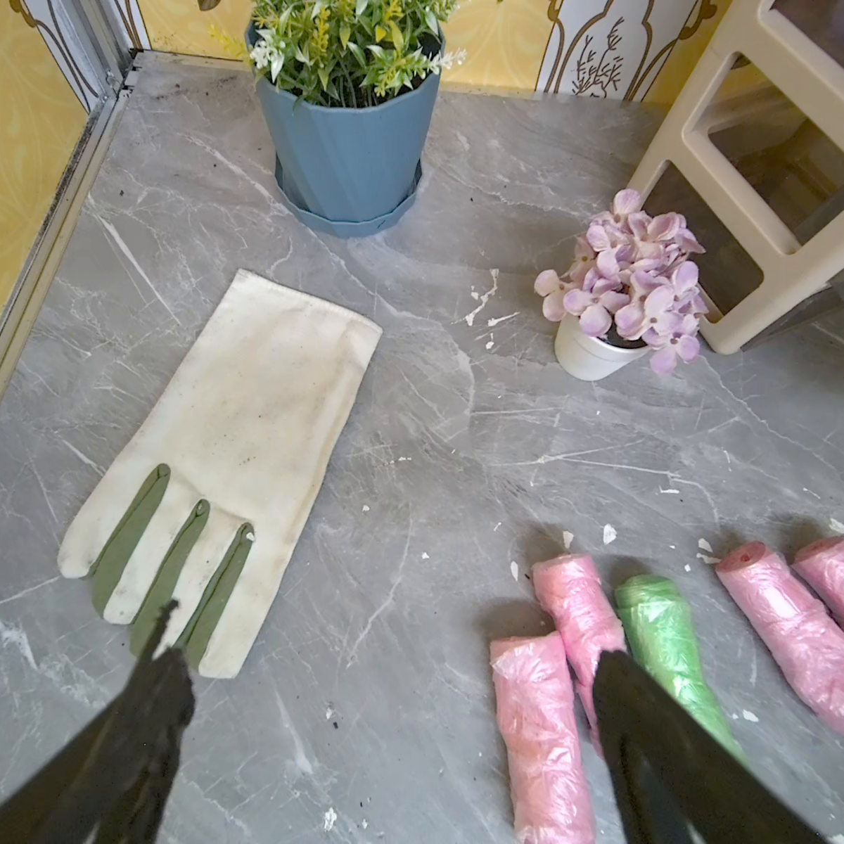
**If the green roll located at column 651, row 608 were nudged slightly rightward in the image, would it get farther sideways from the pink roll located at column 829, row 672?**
No

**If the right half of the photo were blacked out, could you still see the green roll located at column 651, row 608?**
No

